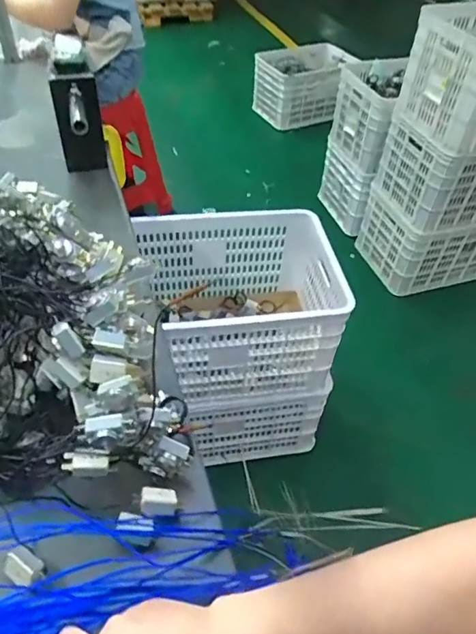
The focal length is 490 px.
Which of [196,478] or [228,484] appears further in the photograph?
[228,484]

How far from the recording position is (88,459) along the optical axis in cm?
53.5

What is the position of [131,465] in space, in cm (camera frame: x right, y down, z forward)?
(-12.8, 18.0, 58.9)

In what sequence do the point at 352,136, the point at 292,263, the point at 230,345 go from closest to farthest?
the point at 230,345, the point at 292,263, the point at 352,136

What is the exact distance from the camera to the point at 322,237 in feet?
3.646

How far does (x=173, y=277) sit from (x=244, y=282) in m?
0.193

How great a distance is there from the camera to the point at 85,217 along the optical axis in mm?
1083

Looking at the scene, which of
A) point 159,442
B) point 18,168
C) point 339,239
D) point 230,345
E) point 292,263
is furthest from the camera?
point 339,239

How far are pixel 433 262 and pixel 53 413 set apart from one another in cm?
148.4

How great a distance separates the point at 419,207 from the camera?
1.562 metres

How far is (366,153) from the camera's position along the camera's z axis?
5.705 feet

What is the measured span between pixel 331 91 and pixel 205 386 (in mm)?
1958

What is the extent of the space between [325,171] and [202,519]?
5.955ft

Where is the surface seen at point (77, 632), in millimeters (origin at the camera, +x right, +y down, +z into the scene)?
(-122, 240, 370)

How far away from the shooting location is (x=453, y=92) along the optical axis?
1.384m

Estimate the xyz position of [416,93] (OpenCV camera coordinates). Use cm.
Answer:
(54.2, -67.9, 148.3)

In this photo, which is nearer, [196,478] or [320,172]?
[196,478]

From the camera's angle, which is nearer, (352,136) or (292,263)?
(292,263)

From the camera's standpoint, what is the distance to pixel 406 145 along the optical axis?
155.3 centimetres

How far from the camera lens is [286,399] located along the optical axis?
118.8 cm

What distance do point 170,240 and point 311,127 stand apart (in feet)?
5.618

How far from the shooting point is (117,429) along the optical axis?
0.494 meters

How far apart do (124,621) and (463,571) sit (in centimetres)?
24.8
